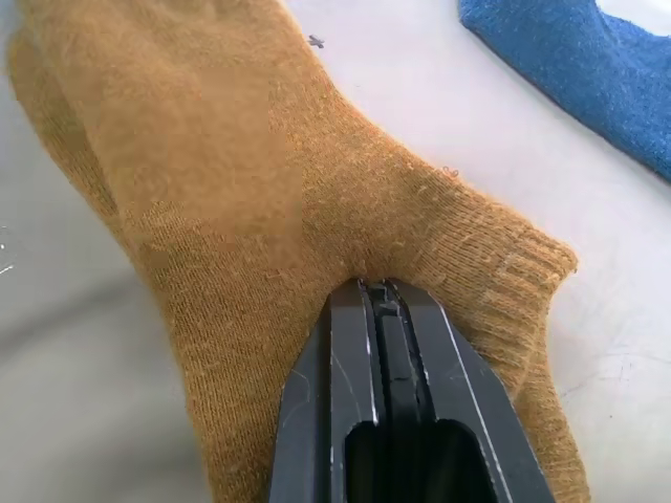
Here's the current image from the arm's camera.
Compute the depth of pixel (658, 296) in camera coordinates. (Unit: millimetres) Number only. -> 120
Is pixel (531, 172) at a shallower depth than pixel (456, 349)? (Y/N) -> N.
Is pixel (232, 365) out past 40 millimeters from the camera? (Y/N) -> Y.
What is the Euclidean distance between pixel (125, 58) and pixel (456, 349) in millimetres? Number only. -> 103
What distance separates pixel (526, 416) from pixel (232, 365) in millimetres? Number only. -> 60
